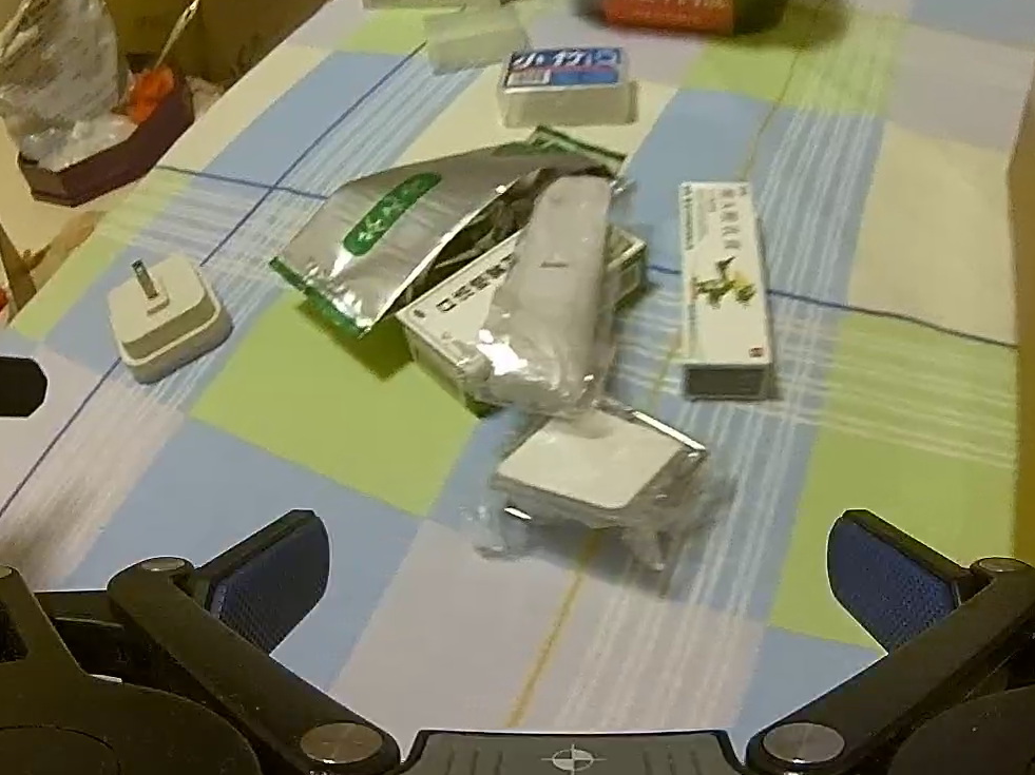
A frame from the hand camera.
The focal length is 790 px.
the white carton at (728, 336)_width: 0.038 m
